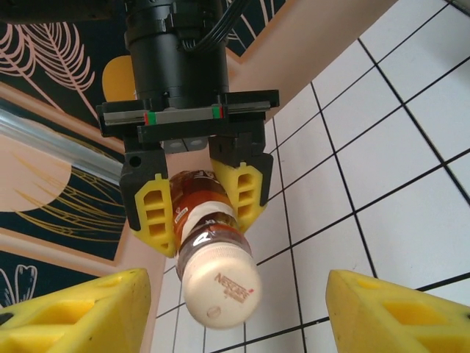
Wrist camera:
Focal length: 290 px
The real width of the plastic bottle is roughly three centimetres.
